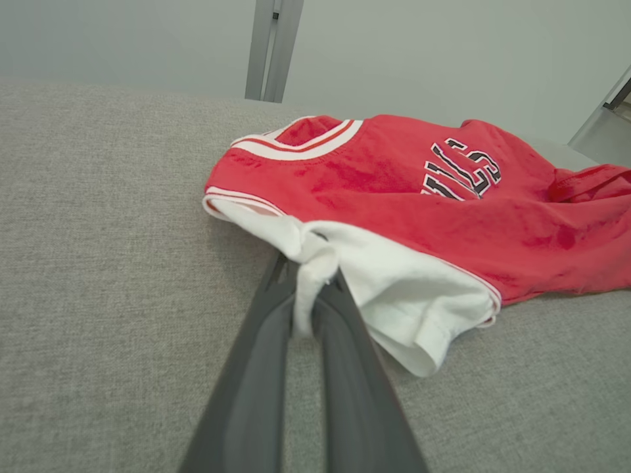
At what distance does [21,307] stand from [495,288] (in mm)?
236

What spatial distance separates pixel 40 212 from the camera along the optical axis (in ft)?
0.51

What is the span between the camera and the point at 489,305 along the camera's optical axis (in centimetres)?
15.6

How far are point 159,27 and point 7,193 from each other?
48.7 cm

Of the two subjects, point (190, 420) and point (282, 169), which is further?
point (282, 169)

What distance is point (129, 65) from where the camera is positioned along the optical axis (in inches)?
20.74

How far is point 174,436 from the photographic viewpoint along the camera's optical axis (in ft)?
0.37

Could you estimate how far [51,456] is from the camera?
9.8 centimetres

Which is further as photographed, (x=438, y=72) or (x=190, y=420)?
(x=438, y=72)

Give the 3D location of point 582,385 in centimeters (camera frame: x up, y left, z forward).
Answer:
(-8.2, -14.7, 18.2)

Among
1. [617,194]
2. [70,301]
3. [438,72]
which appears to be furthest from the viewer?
[438,72]

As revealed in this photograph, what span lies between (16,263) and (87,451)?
9.1 cm

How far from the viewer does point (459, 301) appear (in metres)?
0.15

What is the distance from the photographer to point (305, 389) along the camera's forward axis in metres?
0.14

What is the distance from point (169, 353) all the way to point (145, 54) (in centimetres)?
59.1

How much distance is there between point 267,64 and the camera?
1.981 feet

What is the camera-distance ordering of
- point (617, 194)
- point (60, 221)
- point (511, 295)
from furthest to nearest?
point (617, 194)
point (511, 295)
point (60, 221)

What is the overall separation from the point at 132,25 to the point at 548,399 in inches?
26.96

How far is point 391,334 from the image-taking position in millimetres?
137

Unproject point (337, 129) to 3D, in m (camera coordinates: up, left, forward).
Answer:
(0.085, -0.017, 0.252)

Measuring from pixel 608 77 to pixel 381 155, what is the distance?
1.05 meters

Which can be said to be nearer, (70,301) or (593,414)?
(70,301)

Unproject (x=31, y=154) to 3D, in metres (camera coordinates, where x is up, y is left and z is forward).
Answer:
(0.052, 0.179, 0.183)
